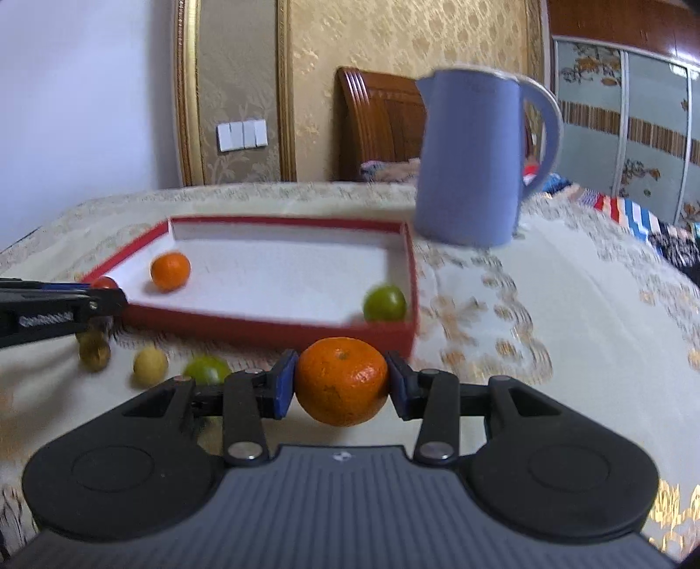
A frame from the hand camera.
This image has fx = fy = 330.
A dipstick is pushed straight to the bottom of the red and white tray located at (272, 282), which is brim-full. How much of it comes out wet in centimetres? 3.1
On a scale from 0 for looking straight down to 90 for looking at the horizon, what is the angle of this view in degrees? 59
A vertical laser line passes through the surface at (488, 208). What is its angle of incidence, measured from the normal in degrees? 83
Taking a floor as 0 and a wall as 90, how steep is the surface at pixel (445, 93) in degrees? 90
